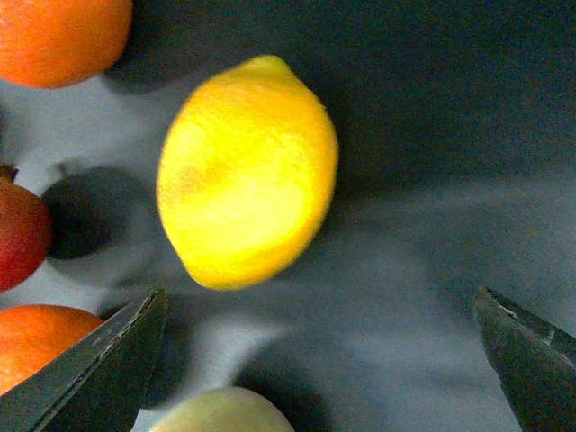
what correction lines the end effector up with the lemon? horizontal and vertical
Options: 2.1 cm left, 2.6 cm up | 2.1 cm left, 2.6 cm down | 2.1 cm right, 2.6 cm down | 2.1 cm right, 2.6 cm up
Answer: 2.1 cm left, 2.6 cm up
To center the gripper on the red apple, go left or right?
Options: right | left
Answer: left
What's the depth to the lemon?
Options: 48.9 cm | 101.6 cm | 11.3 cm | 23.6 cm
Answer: 11.3 cm
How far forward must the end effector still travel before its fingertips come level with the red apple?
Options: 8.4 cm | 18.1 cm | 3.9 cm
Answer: 8.4 cm
